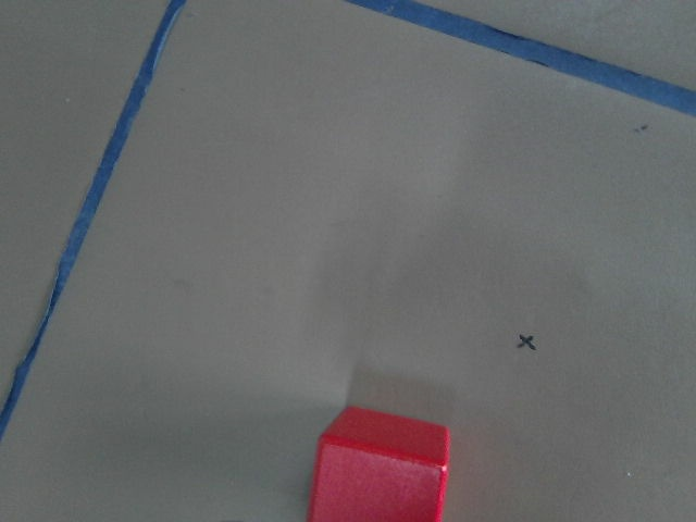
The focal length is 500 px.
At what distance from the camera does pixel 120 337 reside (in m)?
0.27

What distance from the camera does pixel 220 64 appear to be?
0.27m

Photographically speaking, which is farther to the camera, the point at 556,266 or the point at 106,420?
the point at 106,420

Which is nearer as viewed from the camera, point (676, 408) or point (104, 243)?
point (676, 408)

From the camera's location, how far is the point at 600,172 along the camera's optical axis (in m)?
0.23

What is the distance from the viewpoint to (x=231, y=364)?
10.17 inches

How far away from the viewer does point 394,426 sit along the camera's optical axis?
0.22 metres

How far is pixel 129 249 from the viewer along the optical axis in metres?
0.27

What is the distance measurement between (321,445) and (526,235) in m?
0.13

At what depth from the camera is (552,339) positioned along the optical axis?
22.6cm

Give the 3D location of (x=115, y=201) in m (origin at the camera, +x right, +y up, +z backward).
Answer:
(-0.129, 0.032, -0.278)

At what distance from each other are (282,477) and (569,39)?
0.818 ft

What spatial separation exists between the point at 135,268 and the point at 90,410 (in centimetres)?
8.2

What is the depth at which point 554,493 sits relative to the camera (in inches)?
8.77

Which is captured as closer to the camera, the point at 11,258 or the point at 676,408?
the point at 676,408

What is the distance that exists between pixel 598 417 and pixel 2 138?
353 millimetres

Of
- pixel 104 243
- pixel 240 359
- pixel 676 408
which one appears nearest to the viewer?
pixel 676 408

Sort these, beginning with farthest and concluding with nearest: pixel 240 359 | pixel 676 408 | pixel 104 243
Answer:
pixel 104 243 > pixel 240 359 > pixel 676 408

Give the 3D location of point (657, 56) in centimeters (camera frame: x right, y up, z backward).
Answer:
(13.6, 9.0, -22.2)

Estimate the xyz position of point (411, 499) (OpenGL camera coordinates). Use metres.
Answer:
(0.023, -0.089, -0.185)

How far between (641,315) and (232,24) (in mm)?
246

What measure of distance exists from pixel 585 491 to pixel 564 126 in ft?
0.53

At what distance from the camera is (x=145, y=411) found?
0.27 metres
